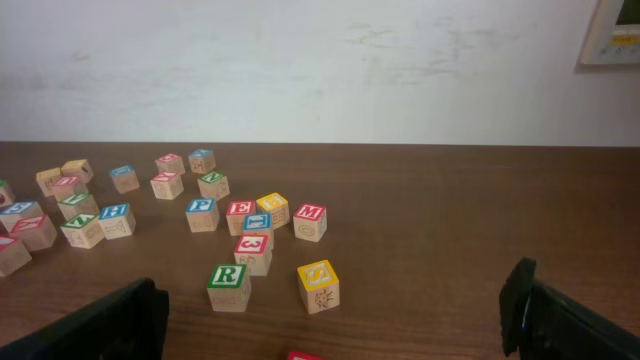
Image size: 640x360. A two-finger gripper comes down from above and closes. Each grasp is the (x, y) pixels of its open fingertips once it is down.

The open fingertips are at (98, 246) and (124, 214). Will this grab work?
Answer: Yes

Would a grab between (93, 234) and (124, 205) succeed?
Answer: No

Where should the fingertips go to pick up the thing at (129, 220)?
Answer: [[62, 244], [141, 220]]

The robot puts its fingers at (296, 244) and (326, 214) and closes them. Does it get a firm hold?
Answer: Yes

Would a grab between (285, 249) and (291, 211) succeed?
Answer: No

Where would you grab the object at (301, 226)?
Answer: [[291, 223], [331, 234]]

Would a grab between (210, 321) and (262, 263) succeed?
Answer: No

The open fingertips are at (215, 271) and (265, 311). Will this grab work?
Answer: Yes

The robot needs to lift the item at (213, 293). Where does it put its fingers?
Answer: [[205, 293], [259, 295]]

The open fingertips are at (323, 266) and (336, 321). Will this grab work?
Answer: Yes

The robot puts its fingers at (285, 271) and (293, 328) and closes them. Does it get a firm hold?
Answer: No

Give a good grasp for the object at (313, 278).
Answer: [[290, 301], [344, 285]]

